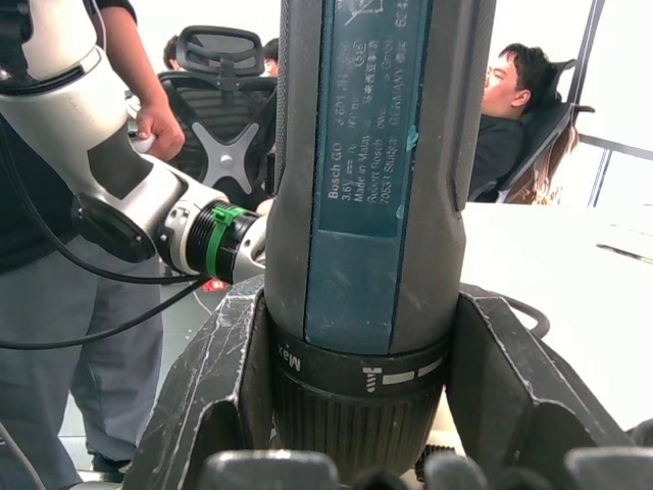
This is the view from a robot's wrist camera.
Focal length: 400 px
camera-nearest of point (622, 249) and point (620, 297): point (620, 297)
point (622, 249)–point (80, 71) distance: 24.0 in
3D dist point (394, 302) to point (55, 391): 27.2 in
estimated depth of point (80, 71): 9.2 in
